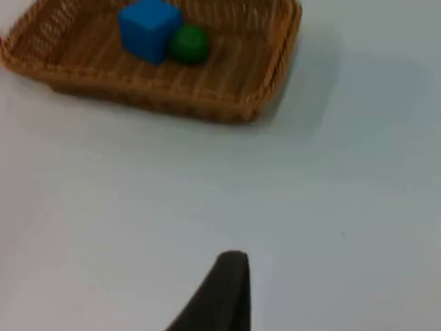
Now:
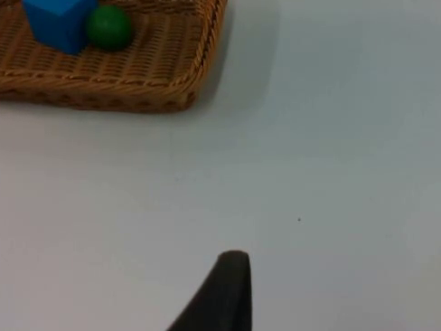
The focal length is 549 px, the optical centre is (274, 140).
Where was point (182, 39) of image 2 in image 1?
[252, 62]
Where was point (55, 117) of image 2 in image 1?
[133, 118]
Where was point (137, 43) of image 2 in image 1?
[211, 61]
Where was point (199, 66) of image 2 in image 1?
[267, 87]
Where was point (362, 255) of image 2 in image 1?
[399, 276]
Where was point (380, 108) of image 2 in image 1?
[428, 145]
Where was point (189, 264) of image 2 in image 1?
hidden
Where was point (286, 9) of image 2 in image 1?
[349, 45]
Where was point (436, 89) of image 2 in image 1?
out of view
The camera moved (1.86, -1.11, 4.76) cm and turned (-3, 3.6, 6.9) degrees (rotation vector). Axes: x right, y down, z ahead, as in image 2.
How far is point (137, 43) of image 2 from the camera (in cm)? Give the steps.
Same point in image 1: (211, 61)
Lens distortion: small
Without the rotation = (211, 61) rotated by (3, -3.6, -6.9) degrees = (164, 41)
Shift in x = 164 − 137 = 27 px
Pixels from centre = 164 − 274 = -110 px
Depth = (focal length × move right − pixels from centre × move ahead) ÷ shift = (549 × 1.86 − (-110) × 4.76) ÷ 27 = (1021.14 − (-523.6)) ÷ 27 = 1544.74 ÷ 27 = 57.2 cm
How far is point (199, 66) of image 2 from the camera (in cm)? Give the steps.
Same point in image 1: (267, 87)
Lens distortion: small
Without the rotation = (267, 87) rotated by (3, -3.6, -6.9) degrees = (224, 61)
Shift in x = 224 − 199 = 25 px
Pixels from centre = 224 − 274 = -50 px
Depth = (focal length × move right − pixels from centre × move ahead) ÷ shift = (549 × 1.86 − (-50) × 4.76) ÷ 25 = (1021.14 − (-238)) ÷ 25 = 1259.14 ÷ 25 = 50.4 cm
